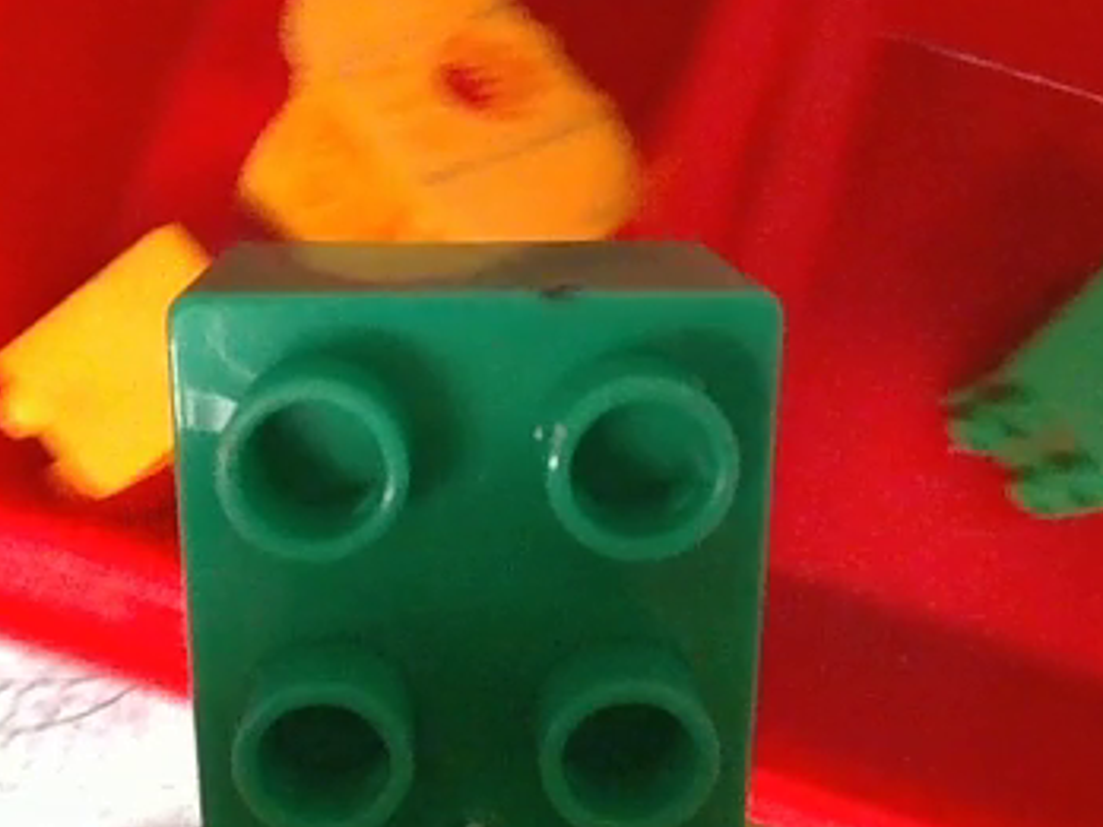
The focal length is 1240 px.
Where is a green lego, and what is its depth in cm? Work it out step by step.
Location: (480, 489)
Opposite edges: (198, 714), (752, 714)
Size in pixels = 752 − 198 = 554 px
Real size ≈ 3.1 cm
Distance = focal length × real size / size in pixels = 1240 × 3.1 / 554 = 6.9 cm
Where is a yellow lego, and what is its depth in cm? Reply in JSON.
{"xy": [77, 378], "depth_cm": 21.0}
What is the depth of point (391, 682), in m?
0.067
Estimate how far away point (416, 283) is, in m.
0.064
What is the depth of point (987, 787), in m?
0.226
